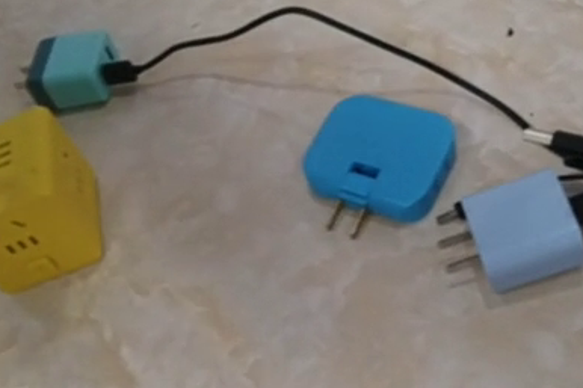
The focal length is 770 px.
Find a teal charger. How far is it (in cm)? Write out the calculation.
Pixel: (382, 154)
Opposite edges: (354, 236), (398, 103)
Apparent size = √((398 − 354)² + (236 − 103)²) = 140 px
Actual size ≈ 7.0 cm
Depth = focal length × actual size / apparent size = 770 × 7.0 / 140 = 38.5 cm
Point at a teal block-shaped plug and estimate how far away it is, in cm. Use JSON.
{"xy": [67, 79], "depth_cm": 41.2}
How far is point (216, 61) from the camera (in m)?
0.431
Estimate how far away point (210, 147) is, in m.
0.399
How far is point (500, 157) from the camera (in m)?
0.363
